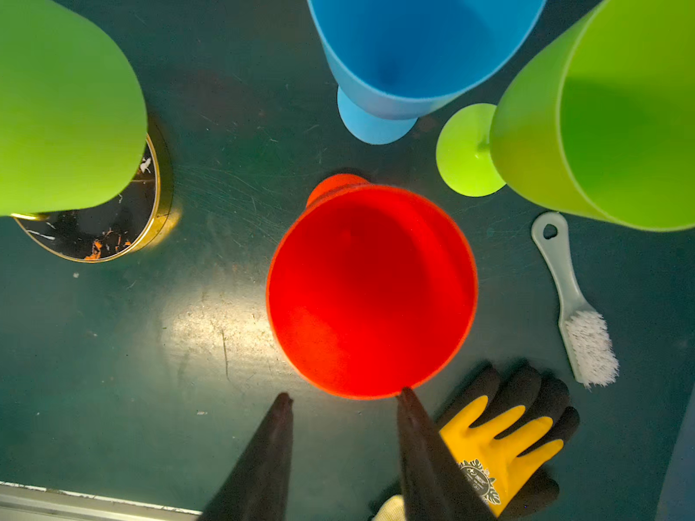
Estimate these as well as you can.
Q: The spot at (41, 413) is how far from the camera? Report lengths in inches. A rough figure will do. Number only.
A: 13
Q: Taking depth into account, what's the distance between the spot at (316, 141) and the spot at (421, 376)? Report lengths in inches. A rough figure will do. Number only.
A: 8
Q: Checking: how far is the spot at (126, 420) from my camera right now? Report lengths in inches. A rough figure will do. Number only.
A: 13
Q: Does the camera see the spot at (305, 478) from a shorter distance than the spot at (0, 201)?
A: No.
